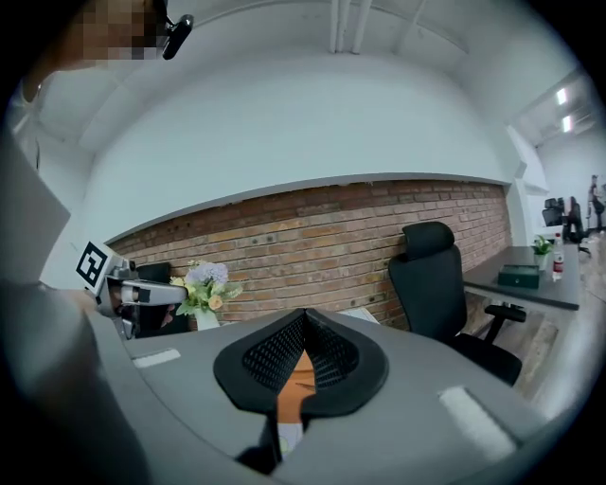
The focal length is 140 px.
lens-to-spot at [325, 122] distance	636 mm
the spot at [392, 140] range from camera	624 mm
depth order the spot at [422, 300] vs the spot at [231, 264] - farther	the spot at [231, 264]
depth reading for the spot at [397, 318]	693 mm
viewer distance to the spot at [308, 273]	726 mm
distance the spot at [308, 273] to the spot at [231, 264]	426 mm
